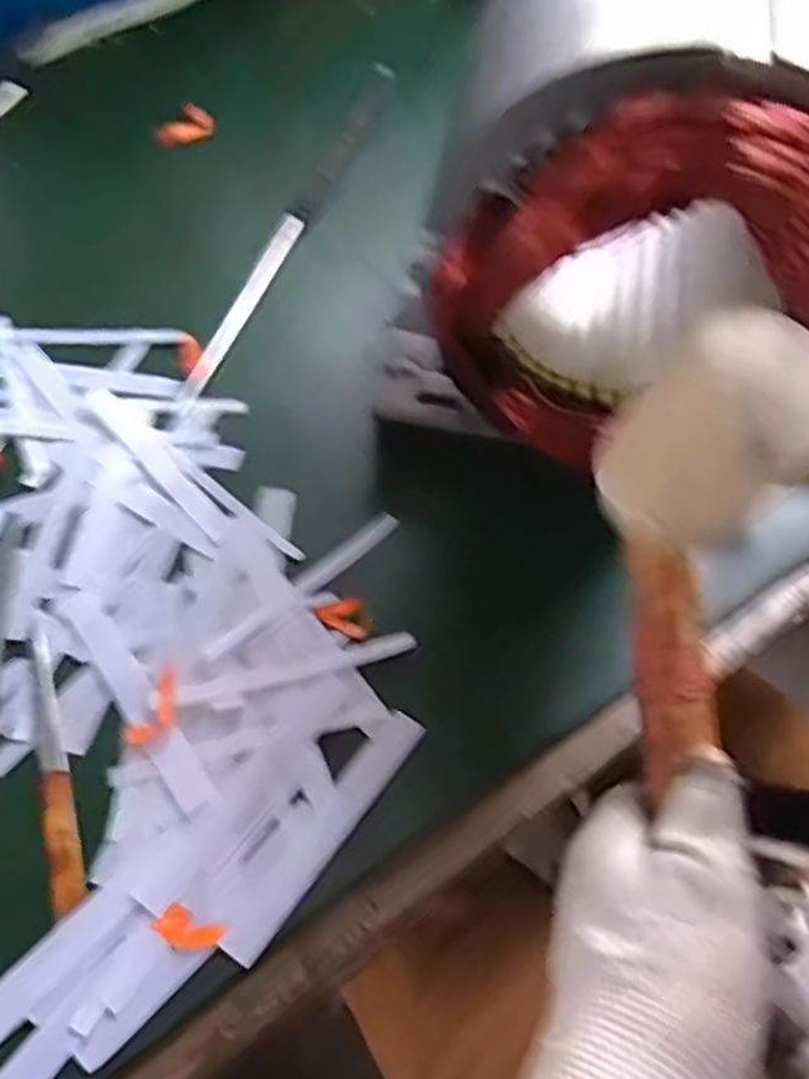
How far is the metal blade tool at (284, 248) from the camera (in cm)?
47.6
